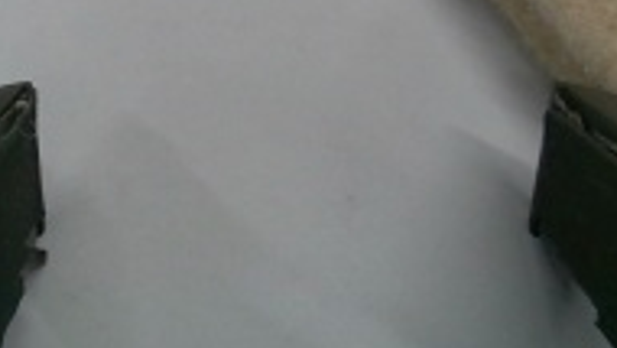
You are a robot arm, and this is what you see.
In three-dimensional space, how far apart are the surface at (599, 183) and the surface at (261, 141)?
about 2.0 in
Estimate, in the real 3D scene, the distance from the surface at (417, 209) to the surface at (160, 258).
about 1.6 in
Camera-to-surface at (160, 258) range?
about 4.2 in
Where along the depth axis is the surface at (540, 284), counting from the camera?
about 4.4 in
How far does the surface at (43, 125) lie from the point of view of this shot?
about 4.4 in
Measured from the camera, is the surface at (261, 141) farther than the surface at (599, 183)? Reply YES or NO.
YES
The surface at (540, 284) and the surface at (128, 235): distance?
about 2.4 in
